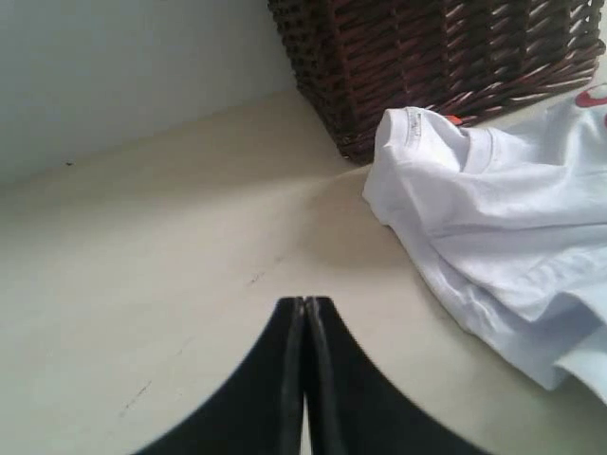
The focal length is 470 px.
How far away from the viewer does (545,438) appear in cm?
23.5

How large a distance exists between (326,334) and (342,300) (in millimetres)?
249

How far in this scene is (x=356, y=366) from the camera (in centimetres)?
8.3

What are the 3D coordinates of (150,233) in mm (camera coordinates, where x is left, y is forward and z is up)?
(153, 473, -28)

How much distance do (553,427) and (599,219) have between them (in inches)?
5.18

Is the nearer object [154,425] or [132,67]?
[154,425]

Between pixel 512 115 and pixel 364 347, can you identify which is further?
pixel 512 115

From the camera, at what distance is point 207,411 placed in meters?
0.069

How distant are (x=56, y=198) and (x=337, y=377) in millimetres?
598

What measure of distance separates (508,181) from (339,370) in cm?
25.2

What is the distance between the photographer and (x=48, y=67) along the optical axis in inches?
22.92

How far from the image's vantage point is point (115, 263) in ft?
1.475

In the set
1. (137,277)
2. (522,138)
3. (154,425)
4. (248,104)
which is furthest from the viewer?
(248,104)

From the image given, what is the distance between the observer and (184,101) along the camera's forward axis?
64.2cm

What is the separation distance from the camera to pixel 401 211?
36.5cm

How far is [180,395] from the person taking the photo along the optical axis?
31.4 cm

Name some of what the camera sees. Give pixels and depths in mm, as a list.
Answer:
- basket (436,57): 413 mm

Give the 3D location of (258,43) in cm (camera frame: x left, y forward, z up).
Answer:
(5.7, 61.1, 21.3)
